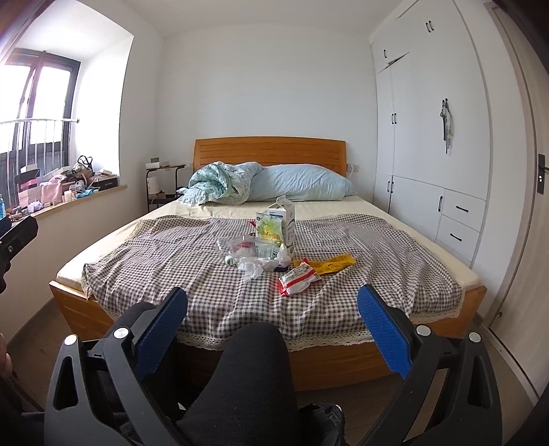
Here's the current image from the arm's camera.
Input: Give the depth of the checked cloth at [192, 260] relative to the camera.
[A] 0.66 m [B] 1.35 m
Output: A
Input: Estimate the distance that separates point [301, 140] and the checked cloth at [192, 260].
[A] 1.96 m [B] 2.81 m
Output: A
Input: Point [230, 191] is how far from point [232, 384]?
[A] 4.35 m [B] 1.33 m [C] 2.41 m [D] 0.73 m
Output: B
Input: What's the 3D distance point [325, 74] to point [316, 140]?
[A] 0.88 m [B] 1.68 m
Output: A
Input: What is the distance between the camera and point [301, 140]?
[A] 2.19 m [B] 4.20 m [C] 8.07 m
Output: A
Input: What is the distance between the camera and point [159, 302]?
[A] 0.92 m [B] 0.24 m [C] 0.47 m
Output: C
Input: What depth would a depth sensor at the camera report for point [141, 190]?
[A] 0.41 m [B] 0.69 m [C] 2.01 m [D] 1.18 m
Output: C
